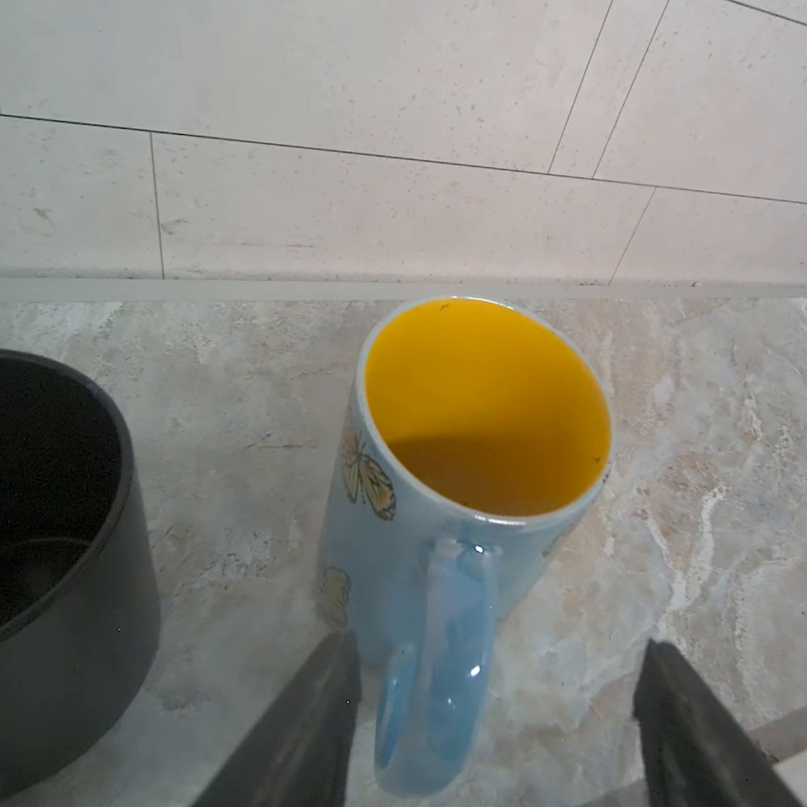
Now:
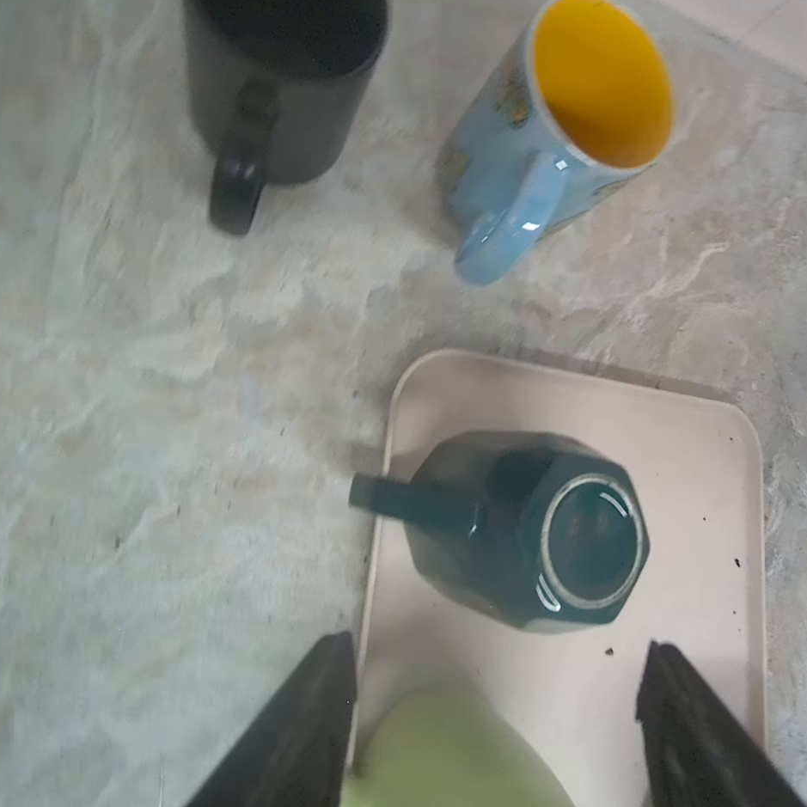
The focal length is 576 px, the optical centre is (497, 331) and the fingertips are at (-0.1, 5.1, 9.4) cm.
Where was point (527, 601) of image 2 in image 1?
out of view
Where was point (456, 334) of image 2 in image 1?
out of view
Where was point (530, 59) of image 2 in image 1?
[368, 416]
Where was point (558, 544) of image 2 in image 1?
out of view
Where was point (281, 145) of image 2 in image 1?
[1, 732]
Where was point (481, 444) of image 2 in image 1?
out of view
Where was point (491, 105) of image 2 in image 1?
[346, 494]
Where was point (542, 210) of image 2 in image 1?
[478, 628]
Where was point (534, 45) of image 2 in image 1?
[368, 392]
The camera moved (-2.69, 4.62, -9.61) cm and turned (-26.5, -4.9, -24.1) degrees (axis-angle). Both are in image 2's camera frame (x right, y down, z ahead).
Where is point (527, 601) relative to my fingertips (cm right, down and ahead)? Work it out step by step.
In image 1: out of view, so can't triangulate
Depth by eye ~ 21.6 cm
Right of the camera ~ 1.1 cm
Down from the camera ~ 9.4 cm
Offset = (right, down, depth) - fingertips = (1.1, 9.4, 21.6) - (-0.1, 5.1, 9.4) = (1.2, 4.3, 12.2) cm
Between the fingers? no
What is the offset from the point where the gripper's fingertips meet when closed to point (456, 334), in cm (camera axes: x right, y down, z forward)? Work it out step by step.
In image 1: out of view, so can't triangulate
Depth by eye ~ 33.9 cm
Right of the camera = (x - centre x) * depth / focal length = (456 - 497) * 33.9 / 576 = -2.4 cm
Down from the camera = (y - centre y) * depth / focal length = (334 - 331) * 33.9 / 576 = 0.2 cm
Offset = (right, down, depth) - fingertips = (-2.4, 0.2, 33.9) - (-0.1, 5.1, 9.4) = (-2.3, -4.9, 24.5) cm
Between the fingers? no
